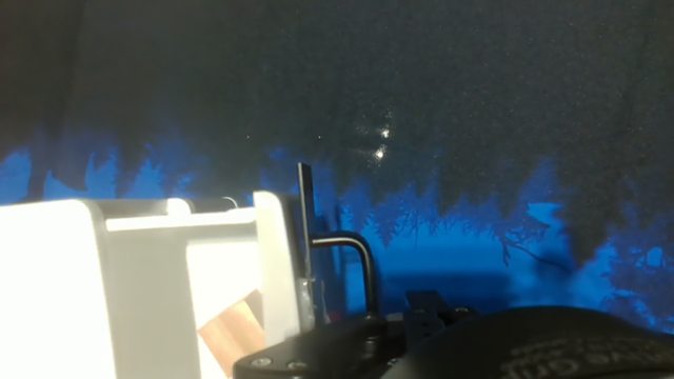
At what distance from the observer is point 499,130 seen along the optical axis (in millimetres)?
368

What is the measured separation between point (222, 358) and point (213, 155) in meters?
0.185

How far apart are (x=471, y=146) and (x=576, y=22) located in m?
0.124

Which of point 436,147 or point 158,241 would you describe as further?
point 436,147

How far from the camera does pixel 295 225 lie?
0.660ft

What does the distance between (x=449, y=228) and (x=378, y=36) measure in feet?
0.528

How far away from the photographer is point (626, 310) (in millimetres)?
361

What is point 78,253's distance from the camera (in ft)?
0.606

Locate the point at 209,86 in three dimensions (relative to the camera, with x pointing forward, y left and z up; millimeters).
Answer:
(384, 108, 84)

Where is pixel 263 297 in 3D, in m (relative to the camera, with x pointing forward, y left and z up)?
(0.190, 0.032, -0.042)

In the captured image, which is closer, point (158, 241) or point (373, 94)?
point (158, 241)

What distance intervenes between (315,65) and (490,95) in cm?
13.8

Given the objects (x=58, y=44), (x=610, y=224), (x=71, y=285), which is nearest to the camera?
(x=71, y=285)

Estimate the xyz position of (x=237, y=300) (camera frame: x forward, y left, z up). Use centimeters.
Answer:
(25.3, 5.6, -5.8)

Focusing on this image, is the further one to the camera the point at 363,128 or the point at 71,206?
the point at 363,128

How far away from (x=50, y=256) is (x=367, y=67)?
263 mm

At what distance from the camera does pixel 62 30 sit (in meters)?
0.391

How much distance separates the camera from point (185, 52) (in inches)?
15.17

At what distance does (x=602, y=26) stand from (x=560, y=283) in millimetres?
199

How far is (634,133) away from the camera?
0.362 m

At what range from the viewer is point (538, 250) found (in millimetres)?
365

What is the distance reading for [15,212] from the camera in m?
0.185

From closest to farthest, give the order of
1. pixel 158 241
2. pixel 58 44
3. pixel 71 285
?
pixel 71 285 → pixel 158 241 → pixel 58 44
